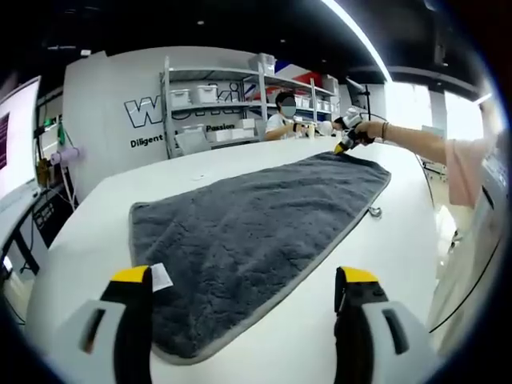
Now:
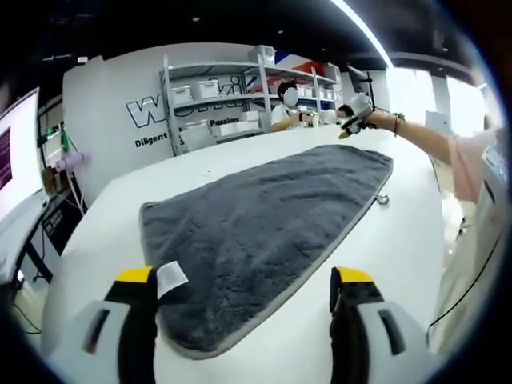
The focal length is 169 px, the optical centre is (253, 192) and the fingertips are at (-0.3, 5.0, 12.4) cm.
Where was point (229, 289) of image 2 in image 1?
[213, 294]
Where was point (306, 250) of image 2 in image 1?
[293, 260]
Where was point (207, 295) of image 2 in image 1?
[191, 300]
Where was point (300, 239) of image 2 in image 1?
[289, 248]
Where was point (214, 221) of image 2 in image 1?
[204, 225]
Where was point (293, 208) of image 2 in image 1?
[284, 216]
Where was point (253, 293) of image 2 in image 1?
[238, 301]
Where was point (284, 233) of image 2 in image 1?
[273, 241]
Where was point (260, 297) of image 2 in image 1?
[244, 304]
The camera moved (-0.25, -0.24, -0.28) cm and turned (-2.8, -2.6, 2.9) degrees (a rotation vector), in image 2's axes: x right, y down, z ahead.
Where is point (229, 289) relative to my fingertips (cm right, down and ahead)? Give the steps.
In image 1: (213, 294)
Lens distortion: too large to triangulate
Depth ≈ 14.4 cm
Right of the camera ≈ -2.4 cm
Down from the camera ≈ 9.4 cm
From the fingertips = (right, down, depth) - fingertips = (-2.4, 9.4, 14.4) - (-0.3, 5.0, 12.4) = (-2.1, 4.4, 2.0) cm
Would the fingertips close on that exact spot? no
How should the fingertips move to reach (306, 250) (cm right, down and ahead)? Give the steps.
In image 1: (293, 260)
Lens distortion: small
With the camera's turn undone = (293, 260) rotated by (2.8, 2.6, -2.9) degrees = (304, 249)
Parallax in x = 304 - 306 = -2 px, too small to triangulate
Depth ≈ 17.8 cm
Right of the camera ≈ 6.0 cm
Down from the camera ≈ 6.6 cm
From the fingertips = (right, down, depth) - fingertips = (6.0, 6.6, 17.8) - (-0.3, 5.0, 12.4) = (6.3, 1.6, 5.4) cm
Would the fingertips close on that exact spot? no
